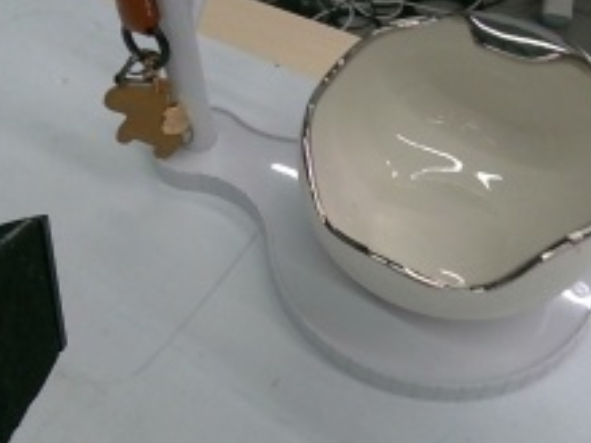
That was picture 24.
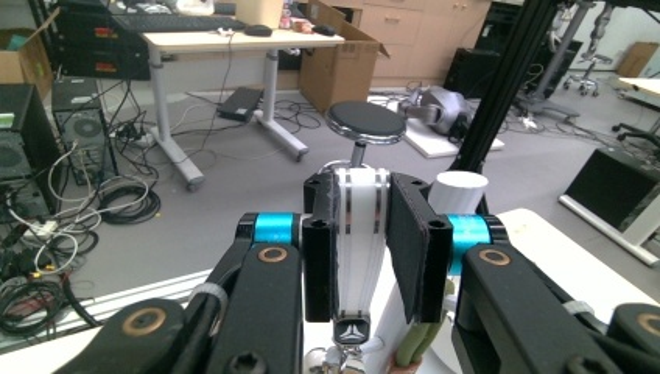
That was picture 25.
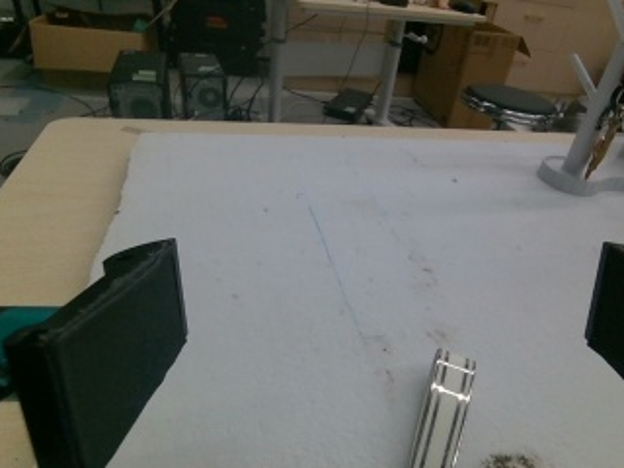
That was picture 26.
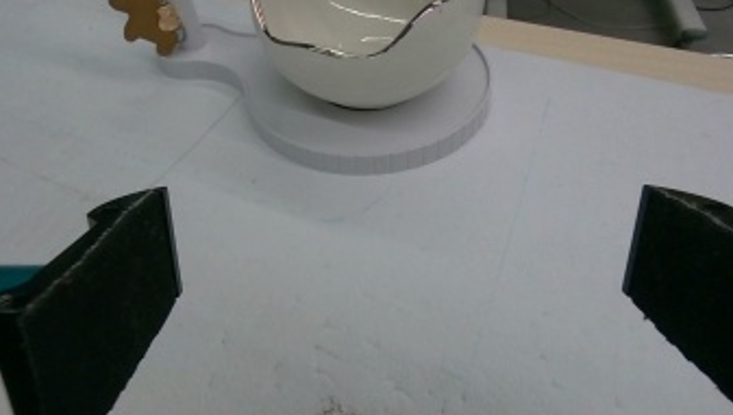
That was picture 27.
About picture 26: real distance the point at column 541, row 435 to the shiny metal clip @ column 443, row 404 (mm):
55
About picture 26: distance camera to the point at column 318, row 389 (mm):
191
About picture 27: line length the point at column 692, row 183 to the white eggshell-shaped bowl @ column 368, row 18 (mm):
221
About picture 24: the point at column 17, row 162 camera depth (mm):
354
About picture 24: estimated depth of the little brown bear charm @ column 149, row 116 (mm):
306
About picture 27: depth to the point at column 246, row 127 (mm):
310
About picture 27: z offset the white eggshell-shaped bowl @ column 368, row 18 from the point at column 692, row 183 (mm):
51
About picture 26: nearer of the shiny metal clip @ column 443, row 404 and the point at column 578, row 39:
shiny metal clip @ column 443, row 404
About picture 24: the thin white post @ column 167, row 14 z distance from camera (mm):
269
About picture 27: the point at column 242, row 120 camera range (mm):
314
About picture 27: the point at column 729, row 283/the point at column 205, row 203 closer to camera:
point at column 729, row 283
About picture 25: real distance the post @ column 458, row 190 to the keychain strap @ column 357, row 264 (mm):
55
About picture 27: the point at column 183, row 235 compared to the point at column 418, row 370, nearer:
point at column 418, row 370
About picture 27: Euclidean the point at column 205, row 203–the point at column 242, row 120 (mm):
73
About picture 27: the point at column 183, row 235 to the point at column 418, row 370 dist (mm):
142
